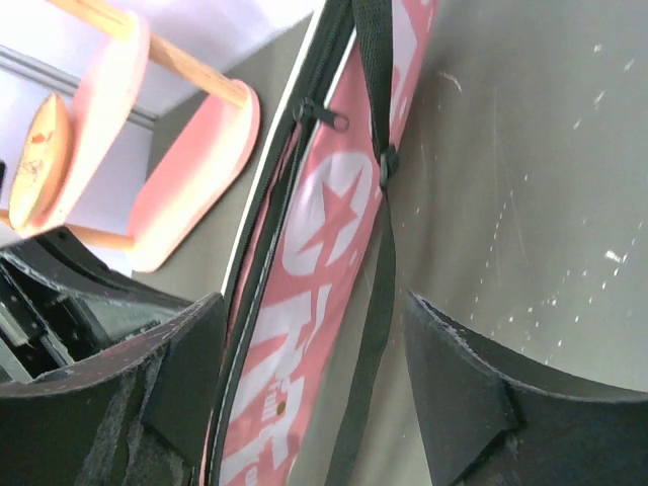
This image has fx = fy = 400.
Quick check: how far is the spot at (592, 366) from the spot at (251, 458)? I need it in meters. Approx. 0.25 metres.
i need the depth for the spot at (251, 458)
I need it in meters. Approx. 0.30 metres.
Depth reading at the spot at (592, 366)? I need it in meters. Approx. 0.26 metres.
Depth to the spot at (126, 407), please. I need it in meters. Approx. 0.07 metres.
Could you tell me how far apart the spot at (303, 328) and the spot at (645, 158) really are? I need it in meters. Approx. 0.27 metres.
